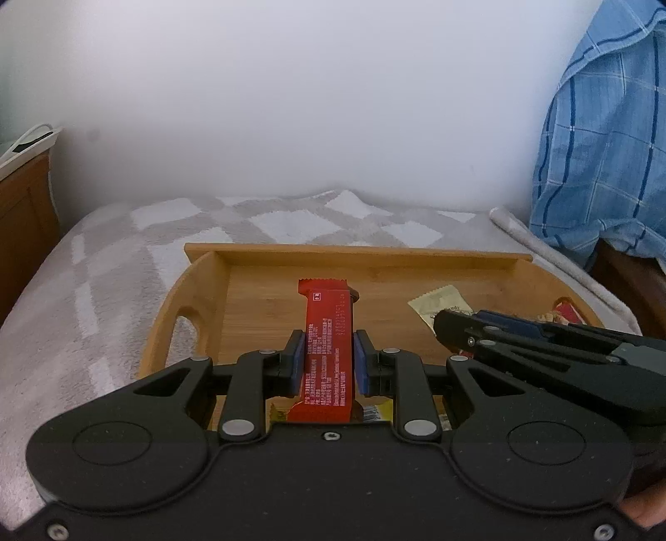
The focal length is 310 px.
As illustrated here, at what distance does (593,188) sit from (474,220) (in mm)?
264

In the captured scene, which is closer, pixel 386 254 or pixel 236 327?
pixel 236 327

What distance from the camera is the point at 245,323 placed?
228 mm

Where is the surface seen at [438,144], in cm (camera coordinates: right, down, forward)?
(17.7, -20.3, 46.6)

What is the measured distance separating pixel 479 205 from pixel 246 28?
19.71 inches

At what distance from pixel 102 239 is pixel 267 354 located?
356 mm

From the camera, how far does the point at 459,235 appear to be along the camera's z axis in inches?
17.12

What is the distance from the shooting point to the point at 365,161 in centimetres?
47.5

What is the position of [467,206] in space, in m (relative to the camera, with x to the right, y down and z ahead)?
(0.257, -0.115, 0.541)

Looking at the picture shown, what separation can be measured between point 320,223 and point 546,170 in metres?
0.417

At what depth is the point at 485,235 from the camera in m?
0.454

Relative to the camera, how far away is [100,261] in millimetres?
281

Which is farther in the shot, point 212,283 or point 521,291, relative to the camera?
point 521,291

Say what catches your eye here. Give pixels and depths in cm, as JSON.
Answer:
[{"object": "red bar", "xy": [329, 337], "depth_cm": 13.7}]

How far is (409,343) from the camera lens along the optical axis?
23.3cm

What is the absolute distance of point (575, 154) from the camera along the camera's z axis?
1.286 ft

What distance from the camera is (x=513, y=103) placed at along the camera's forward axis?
16.39 inches

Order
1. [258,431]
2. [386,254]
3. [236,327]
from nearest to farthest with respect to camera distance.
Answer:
1. [258,431]
2. [236,327]
3. [386,254]
